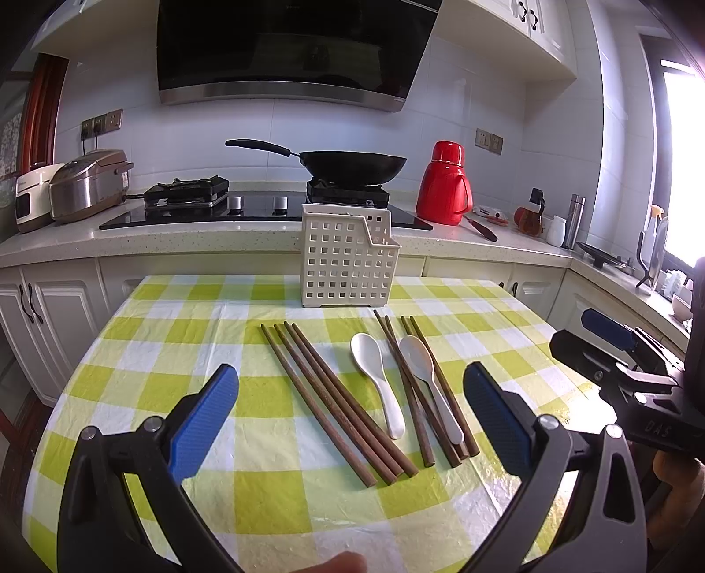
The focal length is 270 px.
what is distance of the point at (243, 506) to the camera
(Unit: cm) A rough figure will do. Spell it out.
fourteen centimetres
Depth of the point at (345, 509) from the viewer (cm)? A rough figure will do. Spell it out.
sixteen centimetres
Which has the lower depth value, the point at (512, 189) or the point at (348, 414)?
the point at (348, 414)
